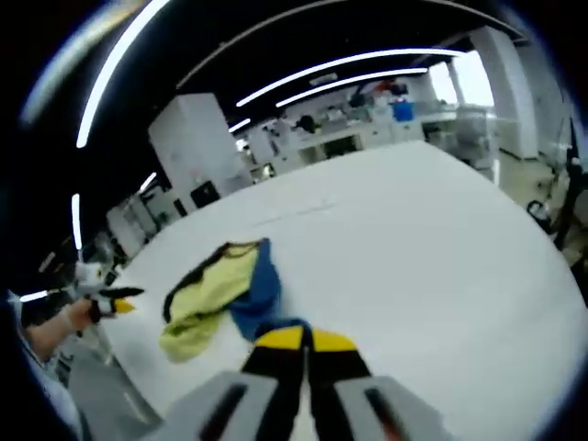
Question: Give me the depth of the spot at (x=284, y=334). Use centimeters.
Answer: Approximately 9.8 cm

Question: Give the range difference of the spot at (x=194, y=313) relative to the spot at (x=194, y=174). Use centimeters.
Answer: Approximately -229.3 cm

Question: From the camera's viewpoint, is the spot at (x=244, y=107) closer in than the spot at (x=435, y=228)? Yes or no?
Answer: No

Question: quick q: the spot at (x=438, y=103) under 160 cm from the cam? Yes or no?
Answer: No

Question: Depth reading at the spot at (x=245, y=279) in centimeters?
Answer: Approximately 36.5 cm

